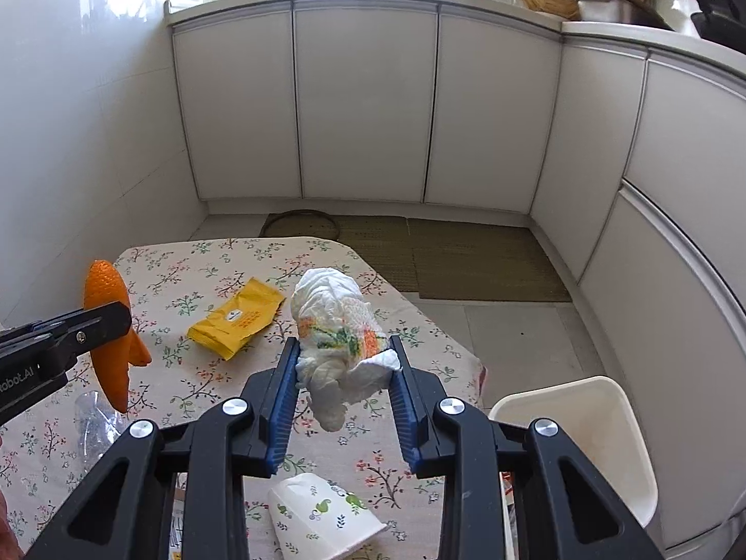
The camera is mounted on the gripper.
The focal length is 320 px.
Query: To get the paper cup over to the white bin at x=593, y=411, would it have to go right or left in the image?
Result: right
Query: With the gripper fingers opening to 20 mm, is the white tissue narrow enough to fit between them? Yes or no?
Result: no
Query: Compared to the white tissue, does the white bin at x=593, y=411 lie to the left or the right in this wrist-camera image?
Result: right
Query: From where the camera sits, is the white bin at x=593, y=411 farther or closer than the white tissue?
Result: farther
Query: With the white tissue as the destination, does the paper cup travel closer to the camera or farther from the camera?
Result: closer
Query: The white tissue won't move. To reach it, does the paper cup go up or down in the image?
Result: up
